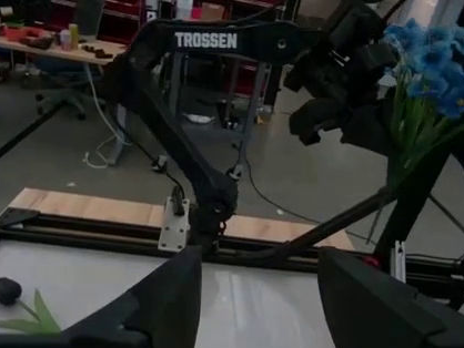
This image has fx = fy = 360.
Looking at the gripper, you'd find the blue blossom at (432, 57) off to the right in this shot.
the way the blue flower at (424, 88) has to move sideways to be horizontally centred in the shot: left.
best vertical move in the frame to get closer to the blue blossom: up
